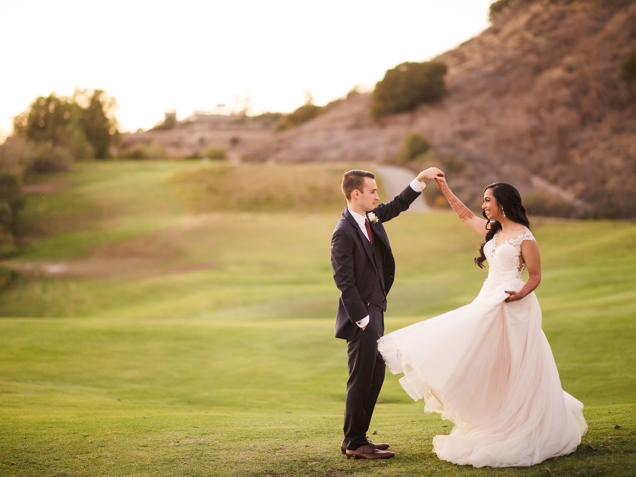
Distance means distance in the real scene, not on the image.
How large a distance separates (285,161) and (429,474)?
47.8 meters

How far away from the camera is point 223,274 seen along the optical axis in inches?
933

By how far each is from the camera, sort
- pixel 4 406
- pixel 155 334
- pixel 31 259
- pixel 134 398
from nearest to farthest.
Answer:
pixel 4 406 < pixel 134 398 < pixel 155 334 < pixel 31 259

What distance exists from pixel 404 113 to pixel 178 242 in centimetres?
3322

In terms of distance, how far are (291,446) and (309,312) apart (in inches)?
481

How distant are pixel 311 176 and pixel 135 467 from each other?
117 feet

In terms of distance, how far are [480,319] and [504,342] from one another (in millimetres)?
307

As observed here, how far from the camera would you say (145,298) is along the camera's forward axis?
2121 centimetres

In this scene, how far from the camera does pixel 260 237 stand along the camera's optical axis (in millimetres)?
29349

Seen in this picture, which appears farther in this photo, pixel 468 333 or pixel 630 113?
pixel 630 113

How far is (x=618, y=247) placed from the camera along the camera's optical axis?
20068mm

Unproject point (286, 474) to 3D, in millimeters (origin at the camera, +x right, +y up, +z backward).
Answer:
(-251, -1899, -4152)

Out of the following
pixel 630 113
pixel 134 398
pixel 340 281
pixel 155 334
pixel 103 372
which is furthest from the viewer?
pixel 630 113

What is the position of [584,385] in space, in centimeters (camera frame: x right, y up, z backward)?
(399, -220, -775)

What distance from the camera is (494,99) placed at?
2200 inches

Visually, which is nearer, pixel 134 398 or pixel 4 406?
pixel 4 406

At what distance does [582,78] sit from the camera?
52.7 metres

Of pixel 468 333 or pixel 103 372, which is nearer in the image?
pixel 468 333

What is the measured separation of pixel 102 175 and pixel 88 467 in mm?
40526

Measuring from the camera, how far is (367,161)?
46795 mm

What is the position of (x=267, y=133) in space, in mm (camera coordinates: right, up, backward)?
(-7404, 15377, -75415)

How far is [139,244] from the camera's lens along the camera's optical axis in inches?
1140

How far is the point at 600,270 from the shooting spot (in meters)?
17.2
